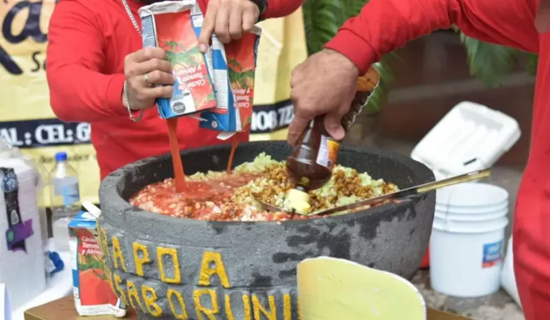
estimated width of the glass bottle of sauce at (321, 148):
0.07 m
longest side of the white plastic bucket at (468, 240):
0.30 m
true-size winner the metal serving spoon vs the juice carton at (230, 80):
The metal serving spoon
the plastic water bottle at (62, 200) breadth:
0.07 m
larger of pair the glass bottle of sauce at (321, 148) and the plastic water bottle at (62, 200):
The glass bottle of sauce
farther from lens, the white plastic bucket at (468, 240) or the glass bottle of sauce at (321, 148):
The white plastic bucket
